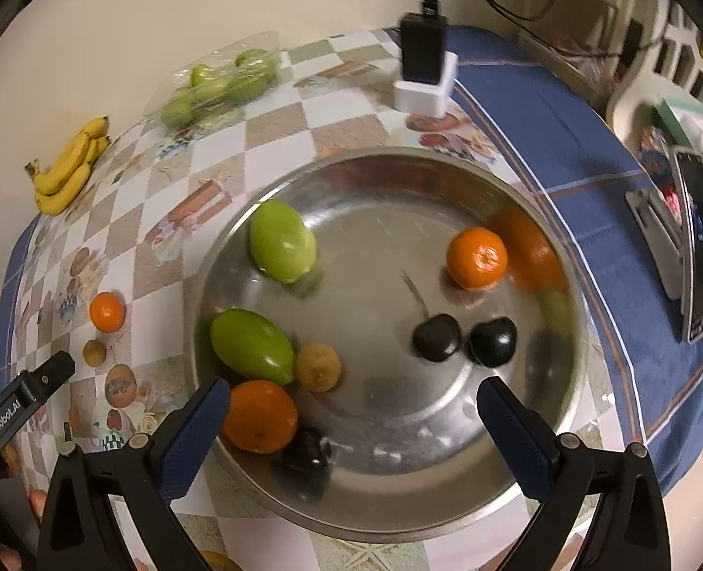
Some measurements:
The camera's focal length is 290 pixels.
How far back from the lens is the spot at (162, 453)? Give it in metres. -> About 0.056 m
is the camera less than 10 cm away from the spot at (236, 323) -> No
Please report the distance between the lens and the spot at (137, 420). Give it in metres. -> About 0.171 m
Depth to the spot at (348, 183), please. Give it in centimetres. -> About 19.6 cm
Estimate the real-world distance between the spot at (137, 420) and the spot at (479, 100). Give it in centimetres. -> About 44.2 cm
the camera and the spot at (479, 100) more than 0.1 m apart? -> Yes
